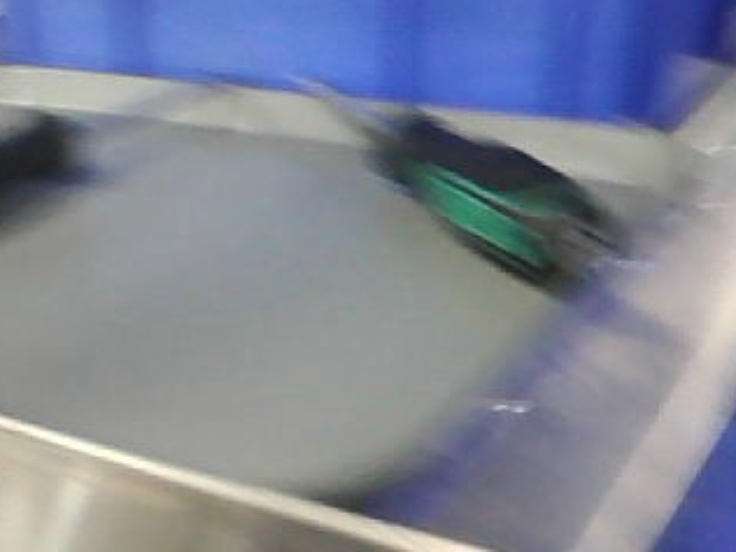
Question: Please identify which of pixel <476, 397> and pixel <117, 140> is nearest the camera.
a) pixel <117, 140>
b) pixel <476, 397>
Answer: b

Question: How far does the camera sit from pixel <627, 220>?
a) 16.2 centimetres
b) 35.5 centimetres
Answer: b

Question: does the camera sit more than 100 centimetres from pixel <210, 29>
a) Yes
b) No
Answer: b

Question: Which is farther out, pixel <571, 480> or pixel <681, 115>?
a) pixel <681, 115>
b) pixel <571, 480>
Answer: a

Question: how far apart pixel <571, 480> and pixel <138, 406>
a) 10.8 centimetres
b) 3.9 centimetres
c) 6.5 centimetres
Answer: a

